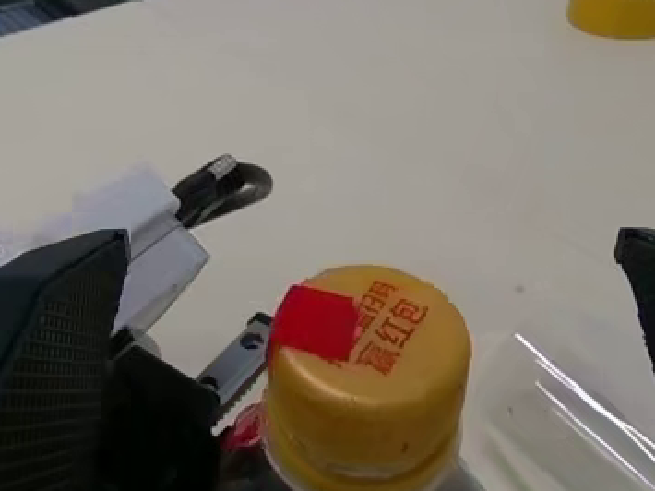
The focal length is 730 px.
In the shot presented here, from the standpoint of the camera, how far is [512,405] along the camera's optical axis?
0.303m

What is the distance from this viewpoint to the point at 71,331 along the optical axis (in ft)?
0.264

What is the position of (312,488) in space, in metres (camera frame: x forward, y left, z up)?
(0.097, 0.002, -0.031)

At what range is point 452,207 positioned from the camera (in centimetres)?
40.4

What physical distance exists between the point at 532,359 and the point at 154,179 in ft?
0.685

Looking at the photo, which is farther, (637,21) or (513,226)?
(637,21)

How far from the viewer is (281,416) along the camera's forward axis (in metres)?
0.095

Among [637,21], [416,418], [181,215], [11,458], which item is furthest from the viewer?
[637,21]

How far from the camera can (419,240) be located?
0.384 m

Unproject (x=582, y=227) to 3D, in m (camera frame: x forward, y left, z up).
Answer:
(0.387, -0.133, 0.010)

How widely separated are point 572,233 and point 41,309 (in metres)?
0.347

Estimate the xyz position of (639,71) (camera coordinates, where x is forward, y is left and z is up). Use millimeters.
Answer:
(527, -226, 127)

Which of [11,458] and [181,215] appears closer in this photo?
[11,458]

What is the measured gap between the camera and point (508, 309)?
34.3 cm

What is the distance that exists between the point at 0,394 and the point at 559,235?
0.353 m

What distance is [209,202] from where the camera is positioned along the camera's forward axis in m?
0.180

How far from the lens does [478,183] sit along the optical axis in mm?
420

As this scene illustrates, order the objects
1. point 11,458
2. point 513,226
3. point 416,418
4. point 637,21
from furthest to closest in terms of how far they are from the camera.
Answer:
point 637,21
point 513,226
point 416,418
point 11,458

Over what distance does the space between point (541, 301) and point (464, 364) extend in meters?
0.265

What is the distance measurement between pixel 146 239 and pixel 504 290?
0.232 metres

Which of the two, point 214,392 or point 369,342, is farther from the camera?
point 214,392

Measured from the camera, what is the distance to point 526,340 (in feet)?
1.073
